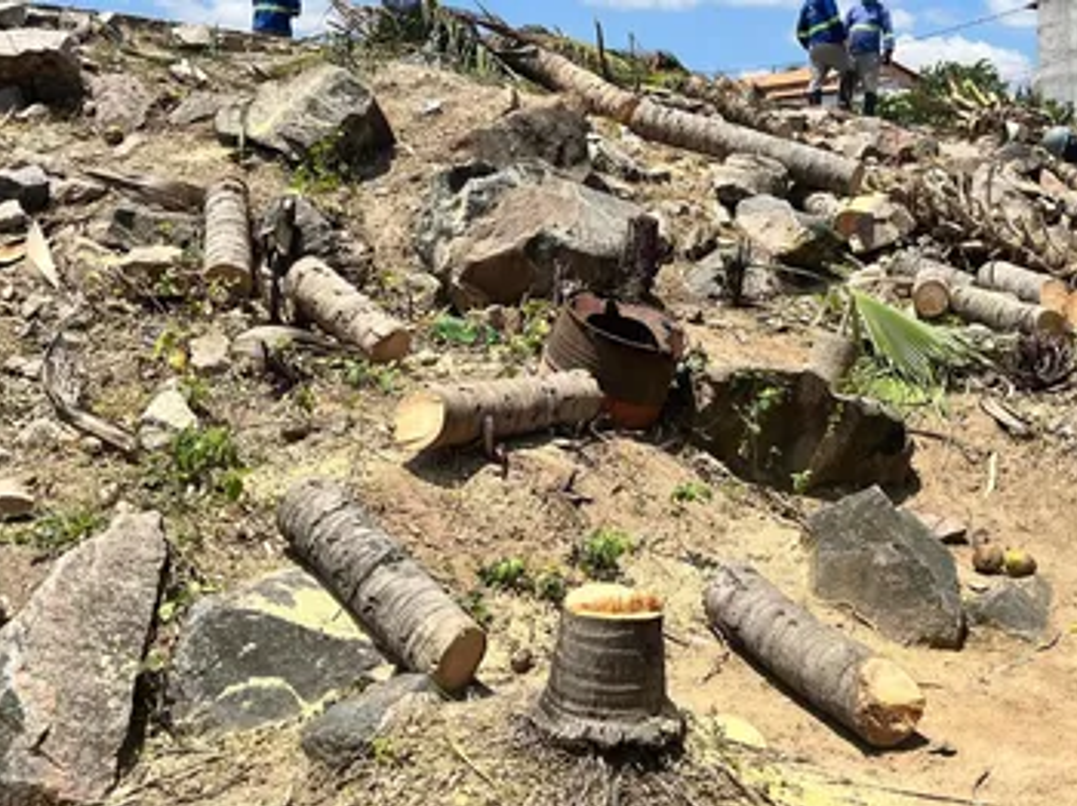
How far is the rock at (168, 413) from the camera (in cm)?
618.4
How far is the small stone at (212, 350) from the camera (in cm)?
695.7
